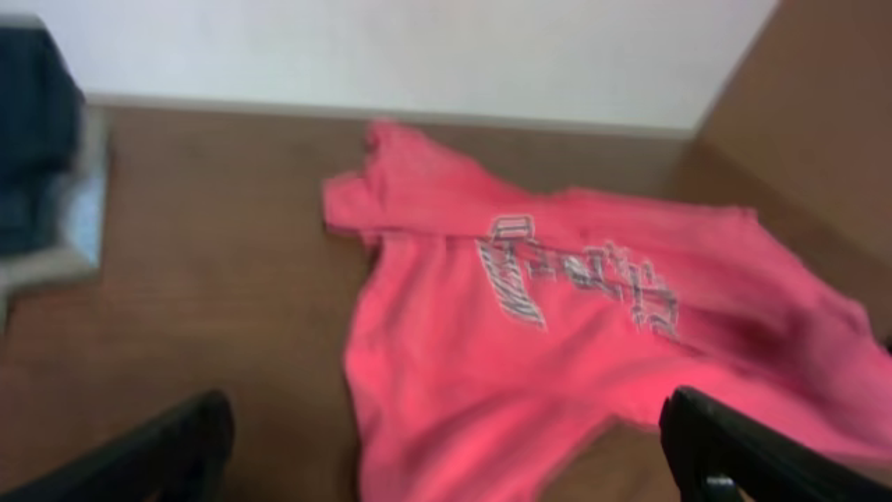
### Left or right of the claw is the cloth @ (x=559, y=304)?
right

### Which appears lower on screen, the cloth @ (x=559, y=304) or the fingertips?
the fingertips

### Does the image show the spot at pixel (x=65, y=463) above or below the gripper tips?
below

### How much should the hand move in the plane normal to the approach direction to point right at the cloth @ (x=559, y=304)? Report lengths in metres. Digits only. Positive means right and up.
0.105, -0.163

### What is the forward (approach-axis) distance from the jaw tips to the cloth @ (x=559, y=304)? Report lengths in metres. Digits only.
0.295

